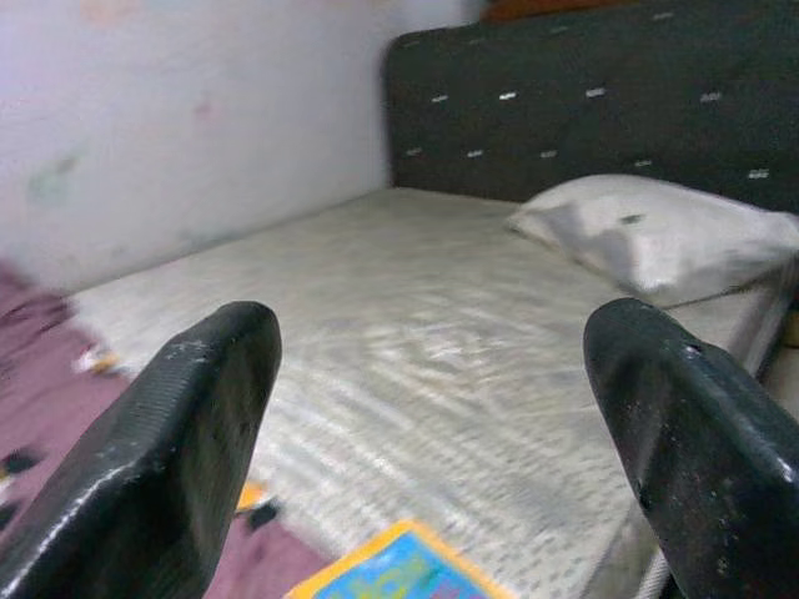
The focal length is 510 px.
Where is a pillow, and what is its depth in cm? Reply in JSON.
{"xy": [678, 243], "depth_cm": 93.3}
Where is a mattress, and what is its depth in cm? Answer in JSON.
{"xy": [433, 404], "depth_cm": 74.2}
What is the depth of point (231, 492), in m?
0.08
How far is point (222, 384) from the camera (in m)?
0.07
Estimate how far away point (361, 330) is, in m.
0.96
